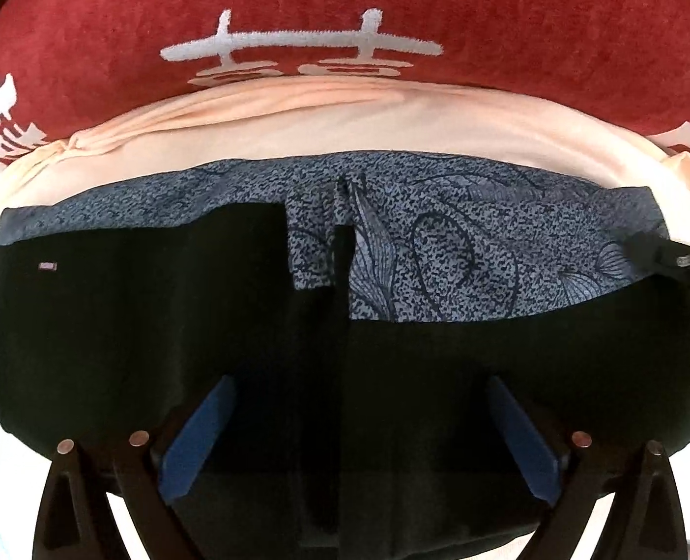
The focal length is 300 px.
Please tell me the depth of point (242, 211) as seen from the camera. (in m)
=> roughly 0.148 metres
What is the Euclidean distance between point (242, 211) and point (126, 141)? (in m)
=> roughly 0.161 metres
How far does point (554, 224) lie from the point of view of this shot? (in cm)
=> roughly 12.8 centimetres
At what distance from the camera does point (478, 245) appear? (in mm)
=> roughly 127 millimetres
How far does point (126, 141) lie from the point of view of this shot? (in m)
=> roughly 0.188 metres
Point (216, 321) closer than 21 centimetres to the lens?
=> yes
